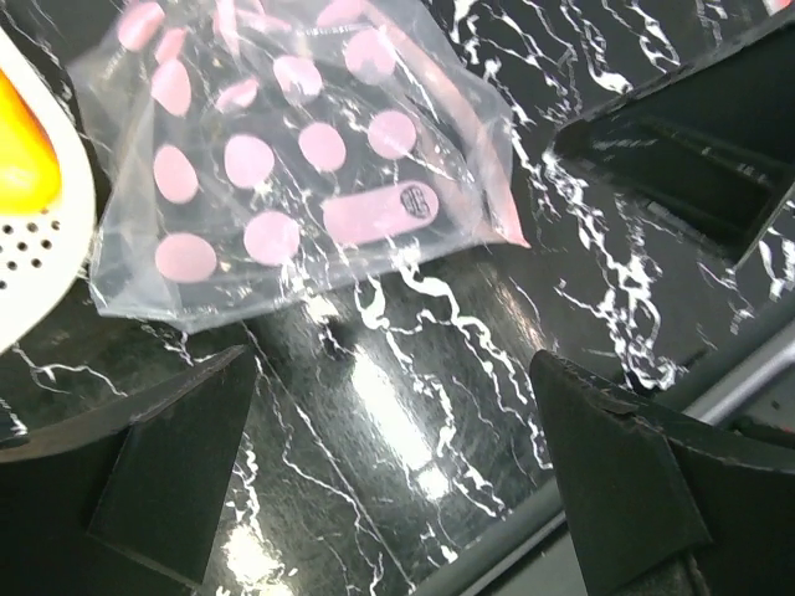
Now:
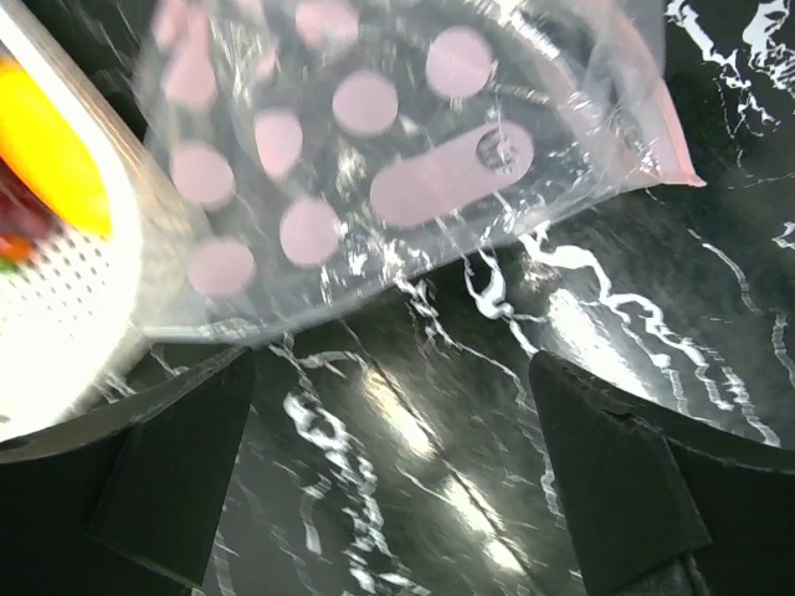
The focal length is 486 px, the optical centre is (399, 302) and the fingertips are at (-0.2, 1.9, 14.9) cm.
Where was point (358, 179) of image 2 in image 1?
[310, 203]
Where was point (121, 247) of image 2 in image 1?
[68, 226]
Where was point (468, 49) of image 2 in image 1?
[398, 127]
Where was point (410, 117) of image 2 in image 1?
[353, 164]
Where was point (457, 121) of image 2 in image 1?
[386, 174]
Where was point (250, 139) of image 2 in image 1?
[219, 154]
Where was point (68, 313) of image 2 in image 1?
out of view
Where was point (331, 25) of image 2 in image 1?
[299, 81]
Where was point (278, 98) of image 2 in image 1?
[251, 126]
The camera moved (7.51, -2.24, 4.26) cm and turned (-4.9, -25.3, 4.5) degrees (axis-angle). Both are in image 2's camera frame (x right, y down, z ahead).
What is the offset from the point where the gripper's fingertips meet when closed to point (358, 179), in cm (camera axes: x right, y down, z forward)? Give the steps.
Match in image 1: (310, 203)
Lens distortion: small
With the camera's turn undone = (310, 203) rotated by (4.9, 25.3, -4.5) degrees = (519, 155)
Disparity in x = 519 - 358 = 161 px
Pixels from centre = 519 - 399 = 120 px
Depth = (focal length * move right - pixels from centre * move ahead) / disparity = (486 * 7.51 - 120 * 4.26) / 161 = (3649.86 - 511.2) / 161 = 3138.66 / 161 = 19.5 cm
Right of the camera = (x - centre x) * depth / focal length = (358 - 399) * 19.5 / 486 = -1.6 cm
Down from the camera = (y - centre y) * depth / focal length = (179 - 302) * 19.5 / 486 = -4.9 cm
From the fingertips = (right, down, depth) - fingertips = (-1.6, -4.9, 19.5) - (-0.2, 1.9, 14.9) = (-1.4, -6.8, 4.6) cm
Between the fingers? no
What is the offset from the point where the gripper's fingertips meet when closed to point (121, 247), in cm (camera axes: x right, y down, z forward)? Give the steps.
Match in image 1: (68, 226)
Lens distortion: small
With the camera's turn undone = (68, 226) rotated by (4.9, 25.3, -4.5) degrees = (315, 213)
Disparity in x = 315 - 121 = 194 px
Pixels from centre = 315 - 399 = -84 px
Depth = (focal length * move right - pixels from centre * move ahead) / disparity = (486 * 7.51 - (-84) * 4.26) / 194 = (3649.86 - (-357.84)) / 194 = 4007.7 / 194 = 20.7 cm
Right of the camera: about -12.0 cm
Down from the camera: about -2.4 cm
From the fingertips = (right, down, depth) - fingertips = (-12.0, -2.4, 20.7) - (-0.2, 1.9, 14.9) = (-11.8, -4.3, 5.8) cm
Between the fingers? no
